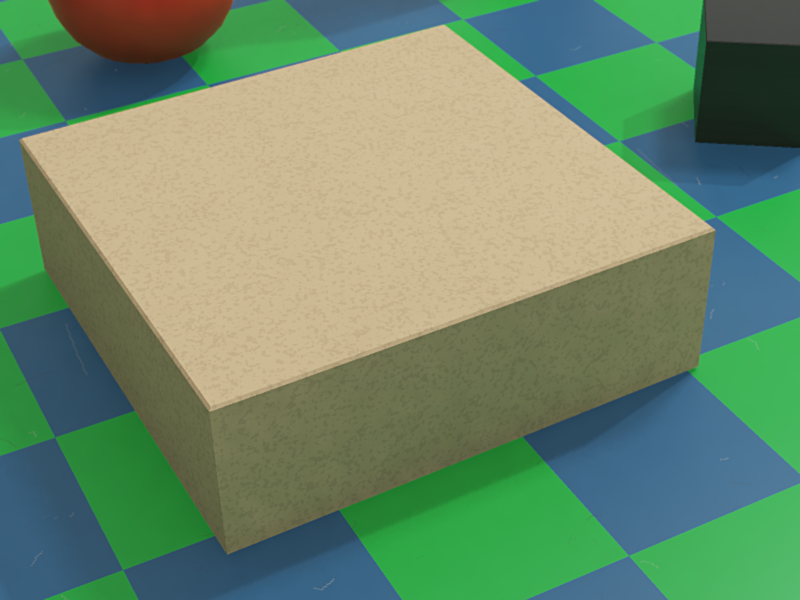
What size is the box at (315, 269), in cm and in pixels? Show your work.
Actual span ≈ 16.7 cm
Opposite edges: (101, 356), (611, 151)
Apparent span = √((611 − 101)² + (356 − 151)²) = 550 px
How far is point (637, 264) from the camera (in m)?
0.42
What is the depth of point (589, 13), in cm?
65.1
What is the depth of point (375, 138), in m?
0.47
